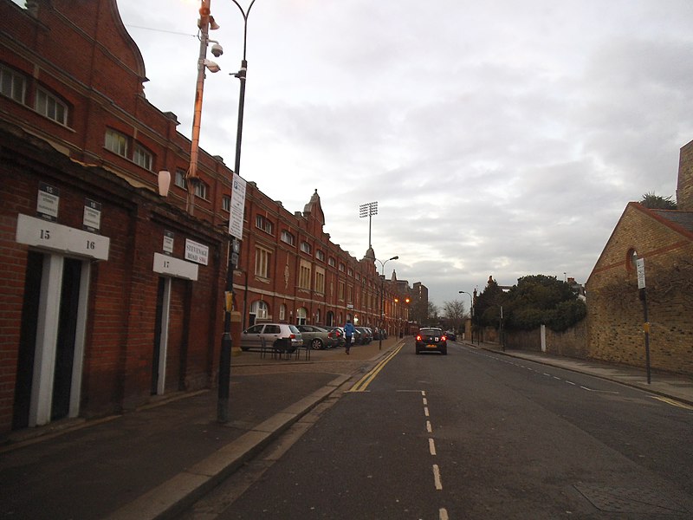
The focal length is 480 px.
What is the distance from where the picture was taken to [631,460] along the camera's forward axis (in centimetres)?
647

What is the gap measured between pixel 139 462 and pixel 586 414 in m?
8.56

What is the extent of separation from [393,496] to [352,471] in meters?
0.94

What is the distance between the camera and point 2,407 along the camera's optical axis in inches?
226

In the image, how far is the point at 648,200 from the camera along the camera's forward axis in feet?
152

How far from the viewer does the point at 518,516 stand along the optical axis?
447 cm

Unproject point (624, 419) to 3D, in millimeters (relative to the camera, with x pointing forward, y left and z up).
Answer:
(9602, -5504, -3151)

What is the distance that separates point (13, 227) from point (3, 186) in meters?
0.49

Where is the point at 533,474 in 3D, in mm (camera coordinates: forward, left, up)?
(5730, -2209, -2537)

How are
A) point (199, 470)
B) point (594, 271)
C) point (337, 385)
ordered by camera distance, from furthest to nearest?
point (594, 271), point (337, 385), point (199, 470)

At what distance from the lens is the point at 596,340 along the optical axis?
2786cm

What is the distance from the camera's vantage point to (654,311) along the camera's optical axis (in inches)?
850

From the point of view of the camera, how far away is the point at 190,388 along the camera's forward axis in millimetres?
10383

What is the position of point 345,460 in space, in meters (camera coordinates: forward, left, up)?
(6.22, 0.02, -2.57)

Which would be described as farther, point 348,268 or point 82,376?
point 348,268

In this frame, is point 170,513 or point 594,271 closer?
point 170,513

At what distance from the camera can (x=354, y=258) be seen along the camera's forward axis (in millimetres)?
65312

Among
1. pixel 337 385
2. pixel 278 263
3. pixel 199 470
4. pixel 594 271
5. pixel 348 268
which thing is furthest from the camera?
pixel 348 268

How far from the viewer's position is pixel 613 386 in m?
15.7

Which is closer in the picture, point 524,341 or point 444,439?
point 444,439

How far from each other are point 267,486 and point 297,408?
13.6 feet

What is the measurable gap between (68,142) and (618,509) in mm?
19395

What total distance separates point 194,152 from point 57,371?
9.17m
